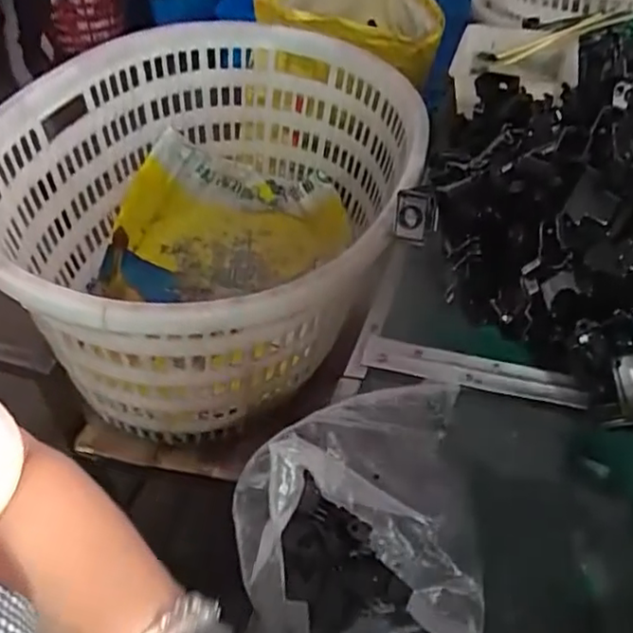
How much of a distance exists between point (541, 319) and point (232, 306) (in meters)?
0.27

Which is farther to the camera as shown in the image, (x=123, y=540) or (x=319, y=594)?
(x=319, y=594)

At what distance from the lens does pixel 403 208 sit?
62.8 cm

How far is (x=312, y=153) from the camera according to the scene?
3.683 feet

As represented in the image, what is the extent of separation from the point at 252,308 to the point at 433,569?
0.29m

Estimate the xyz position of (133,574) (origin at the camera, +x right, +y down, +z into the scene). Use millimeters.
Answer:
(-93, 132, 317)

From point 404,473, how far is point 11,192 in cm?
63.6

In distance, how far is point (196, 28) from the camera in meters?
1.03

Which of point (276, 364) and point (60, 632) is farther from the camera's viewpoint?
point (276, 364)

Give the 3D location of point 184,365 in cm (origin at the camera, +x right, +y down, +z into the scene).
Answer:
(-13.5, 5.0, 64.3)

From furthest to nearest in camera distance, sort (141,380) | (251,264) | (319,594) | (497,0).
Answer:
(497,0)
(251,264)
(141,380)
(319,594)

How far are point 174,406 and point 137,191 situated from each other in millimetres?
457

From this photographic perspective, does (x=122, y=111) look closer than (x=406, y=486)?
No

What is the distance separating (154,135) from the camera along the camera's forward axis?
40.57 inches

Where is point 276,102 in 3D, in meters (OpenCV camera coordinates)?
(-0.069, -0.370, 1.103)

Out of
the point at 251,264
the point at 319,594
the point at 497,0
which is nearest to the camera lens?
the point at 319,594

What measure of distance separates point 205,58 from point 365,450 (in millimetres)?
836

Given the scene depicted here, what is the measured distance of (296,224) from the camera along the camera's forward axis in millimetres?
1160

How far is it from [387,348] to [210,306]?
0.16 metres

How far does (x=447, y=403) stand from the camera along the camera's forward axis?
0.47m

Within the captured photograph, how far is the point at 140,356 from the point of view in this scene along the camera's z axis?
2.090ft

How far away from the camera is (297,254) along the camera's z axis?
1.11 meters

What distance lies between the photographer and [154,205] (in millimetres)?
1059
